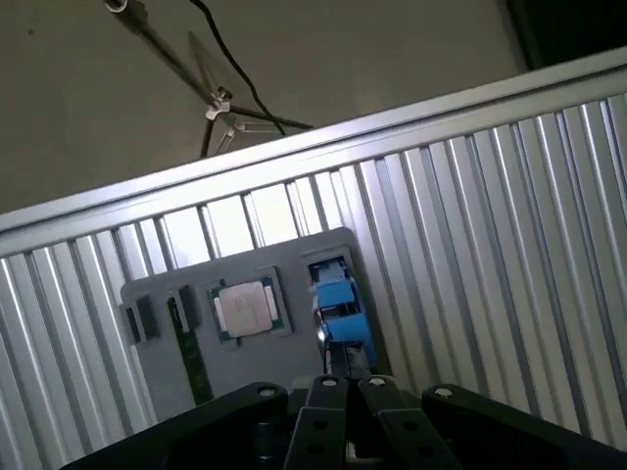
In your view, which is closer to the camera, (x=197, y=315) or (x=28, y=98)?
(x=197, y=315)

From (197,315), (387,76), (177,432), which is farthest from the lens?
(387,76)

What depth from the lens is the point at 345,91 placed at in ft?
3.660

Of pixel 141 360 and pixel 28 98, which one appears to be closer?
pixel 141 360

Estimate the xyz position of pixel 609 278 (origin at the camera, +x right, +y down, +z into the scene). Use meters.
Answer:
(0.260, 0.033, 0.335)

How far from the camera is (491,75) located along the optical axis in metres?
1.118

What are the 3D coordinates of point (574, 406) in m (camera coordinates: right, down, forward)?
(0.232, 0.148, 0.340)

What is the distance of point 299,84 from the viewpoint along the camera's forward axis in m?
1.115

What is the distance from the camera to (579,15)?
3.260 feet

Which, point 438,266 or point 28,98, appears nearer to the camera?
point 438,266

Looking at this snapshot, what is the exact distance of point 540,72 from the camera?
1.083ft

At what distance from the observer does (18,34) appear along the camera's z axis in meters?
1.134

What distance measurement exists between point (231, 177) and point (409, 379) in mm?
233

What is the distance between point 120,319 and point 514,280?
1.134 ft

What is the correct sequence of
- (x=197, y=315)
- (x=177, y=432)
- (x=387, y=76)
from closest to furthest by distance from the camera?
1. (x=177, y=432)
2. (x=197, y=315)
3. (x=387, y=76)

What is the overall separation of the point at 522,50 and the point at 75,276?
4.171 feet

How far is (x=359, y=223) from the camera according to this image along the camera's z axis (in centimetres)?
33.4

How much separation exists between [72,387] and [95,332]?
2.11 inches

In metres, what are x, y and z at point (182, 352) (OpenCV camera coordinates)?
(-0.103, 0.088, 0.307)

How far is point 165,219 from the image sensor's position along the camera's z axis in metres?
0.334

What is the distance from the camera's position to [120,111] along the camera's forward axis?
44.98 inches

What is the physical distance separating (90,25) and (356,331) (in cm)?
135.6

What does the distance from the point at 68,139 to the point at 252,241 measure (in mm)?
1107
